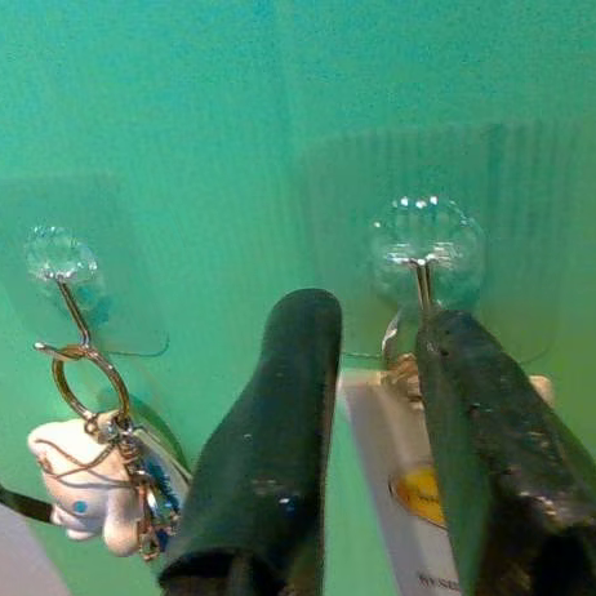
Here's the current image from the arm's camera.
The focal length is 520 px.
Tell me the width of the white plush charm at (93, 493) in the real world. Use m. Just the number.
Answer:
0.025
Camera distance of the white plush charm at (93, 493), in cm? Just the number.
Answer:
16.3
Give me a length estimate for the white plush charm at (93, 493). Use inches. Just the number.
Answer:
1.7
